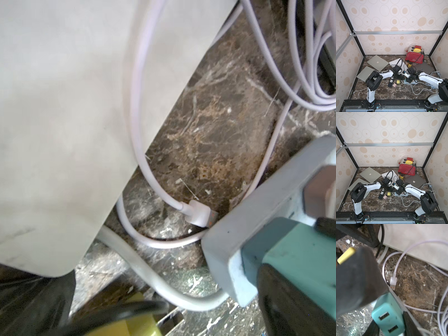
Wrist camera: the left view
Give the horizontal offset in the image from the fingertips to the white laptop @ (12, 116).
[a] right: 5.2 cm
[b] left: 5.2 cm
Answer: b
